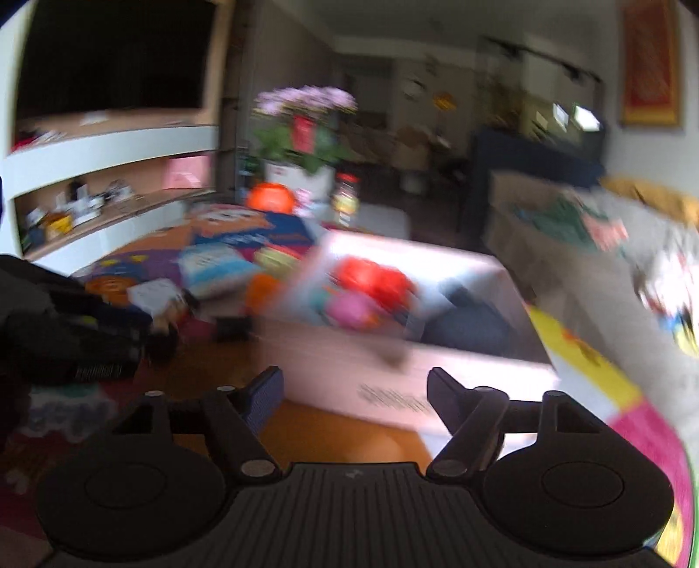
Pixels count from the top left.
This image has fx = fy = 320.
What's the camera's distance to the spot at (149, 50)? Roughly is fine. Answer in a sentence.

In this image, the depth of the spot at (149, 50) is roughly 52 in.

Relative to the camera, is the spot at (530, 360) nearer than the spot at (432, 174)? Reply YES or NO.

YES

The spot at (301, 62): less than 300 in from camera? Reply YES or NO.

YES

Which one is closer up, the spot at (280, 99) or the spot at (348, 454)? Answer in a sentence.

Between the spot at (280, 99) and the spot at (348, 454), the one that comes first in depth is the spot at (348, 454).

